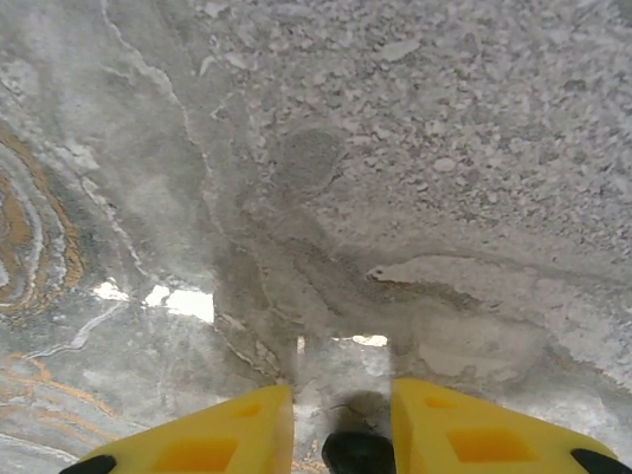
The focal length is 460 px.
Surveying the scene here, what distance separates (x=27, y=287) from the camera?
0.308ft

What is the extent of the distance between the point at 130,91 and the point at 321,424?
77 millimetres

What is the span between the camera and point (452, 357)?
0.305 ft

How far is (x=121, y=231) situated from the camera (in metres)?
0.088

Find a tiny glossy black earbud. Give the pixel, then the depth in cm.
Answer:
(361,471), 9.5 cm

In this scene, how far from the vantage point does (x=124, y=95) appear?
0.078m

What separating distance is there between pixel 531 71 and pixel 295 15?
0.127 feet

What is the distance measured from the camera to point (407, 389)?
0.084 meters

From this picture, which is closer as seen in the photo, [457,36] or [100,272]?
[457,36]

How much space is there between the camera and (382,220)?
0.273ft

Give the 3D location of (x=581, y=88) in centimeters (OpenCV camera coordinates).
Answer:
(4.3, -2.4, 7.2)

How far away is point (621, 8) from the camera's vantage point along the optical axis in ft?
0.222

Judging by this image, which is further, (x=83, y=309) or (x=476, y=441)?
(x=83, y=309)

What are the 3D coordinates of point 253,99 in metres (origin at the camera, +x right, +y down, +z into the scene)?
(-0.010, -0.023, 0.077)

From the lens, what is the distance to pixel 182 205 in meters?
0.085

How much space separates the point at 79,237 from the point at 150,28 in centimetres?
4.1
